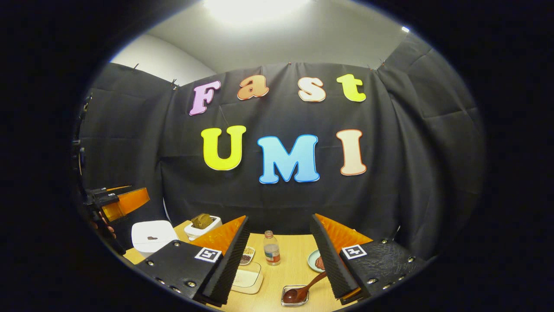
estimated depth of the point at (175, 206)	781 millimetres
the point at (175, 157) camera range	820 millimetres
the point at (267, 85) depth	851 millimetres
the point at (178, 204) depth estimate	789 millimetres
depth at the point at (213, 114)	855 millimetres
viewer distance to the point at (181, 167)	829 millimetres
